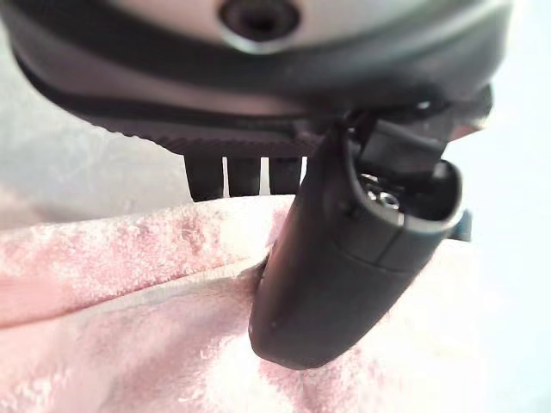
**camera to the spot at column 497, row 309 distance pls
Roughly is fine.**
20 cm

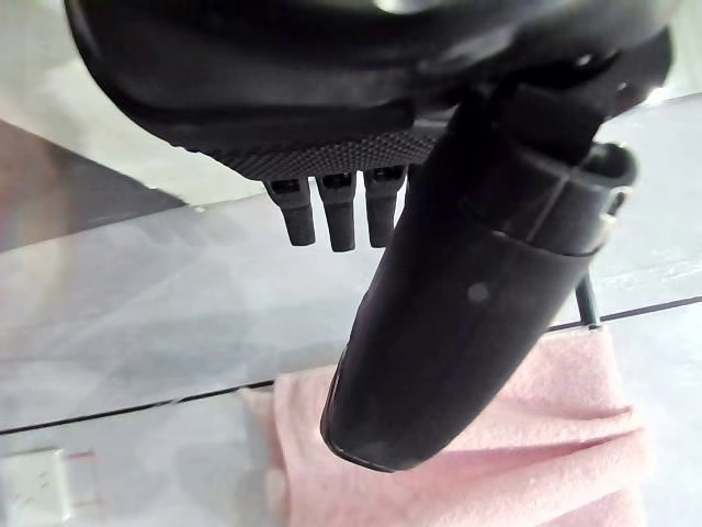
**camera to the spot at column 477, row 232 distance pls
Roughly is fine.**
4 cm

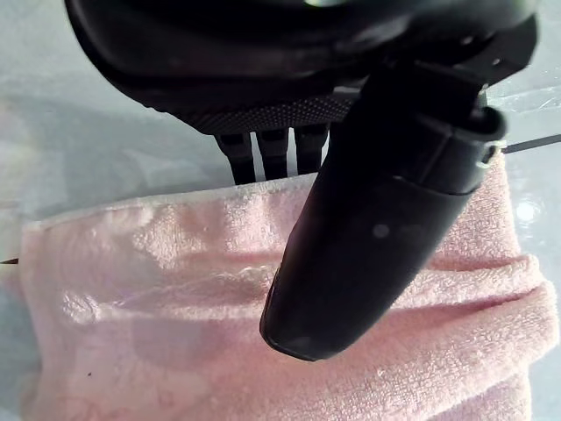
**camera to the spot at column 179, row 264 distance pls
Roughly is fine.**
14 cm

